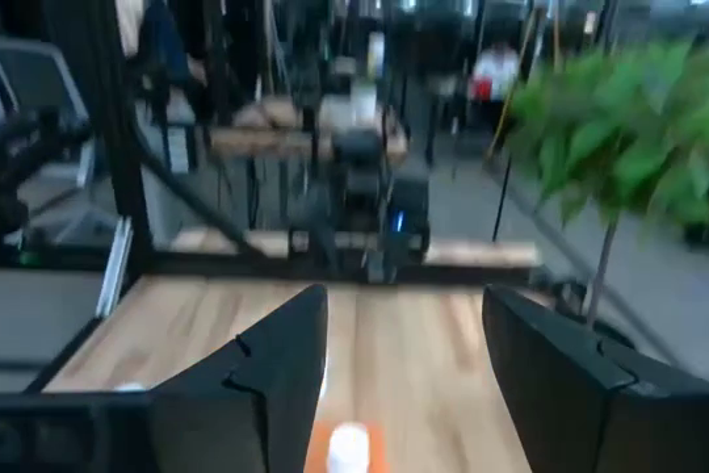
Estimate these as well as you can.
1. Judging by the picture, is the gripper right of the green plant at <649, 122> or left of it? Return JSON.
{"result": "left"}
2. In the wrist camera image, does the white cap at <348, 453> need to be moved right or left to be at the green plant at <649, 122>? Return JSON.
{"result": "right"}
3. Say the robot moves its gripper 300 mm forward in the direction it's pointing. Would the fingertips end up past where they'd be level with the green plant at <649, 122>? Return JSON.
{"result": true}
